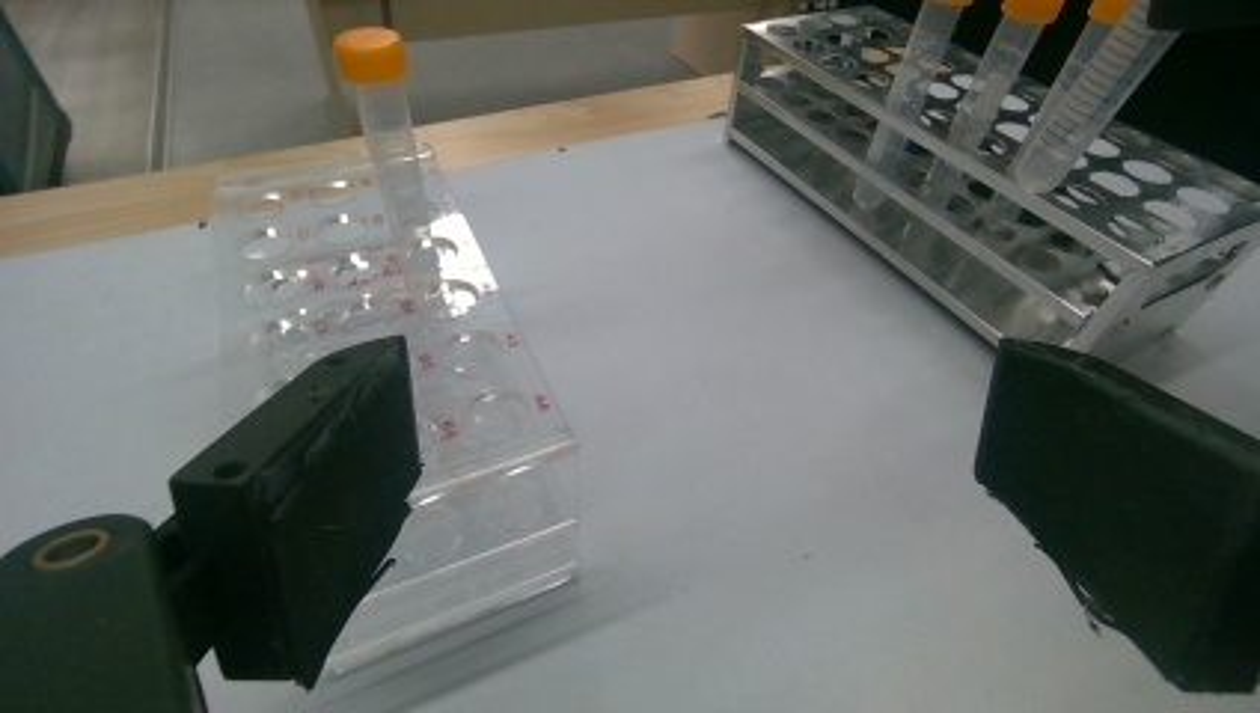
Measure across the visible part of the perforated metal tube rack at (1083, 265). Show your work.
Actual span ≈ 25.2 cm
Opposite edges: (738, 83), (1204, 299)
Span in the image = √((1204 − 738)² + (299 − 83)²) = 514 px
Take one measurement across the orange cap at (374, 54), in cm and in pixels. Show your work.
Actual span ≈ 2.0 cm
Opposite edges: (337, 54), (405, 54)
Span in the image = 405 − 337 = 68 px
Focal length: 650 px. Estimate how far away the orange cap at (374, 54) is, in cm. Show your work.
Depth = focal length × actual span / span in the image = 650 × 2.0 / 68 = 19.1 cm
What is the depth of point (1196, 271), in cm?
25.4
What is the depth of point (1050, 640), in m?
0.202
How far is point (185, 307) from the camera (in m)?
0.284
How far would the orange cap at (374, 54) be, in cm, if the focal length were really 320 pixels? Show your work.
Depth = focal length × actual span / span in the image = 320 × 2.0 / 68 = 9.4 cm
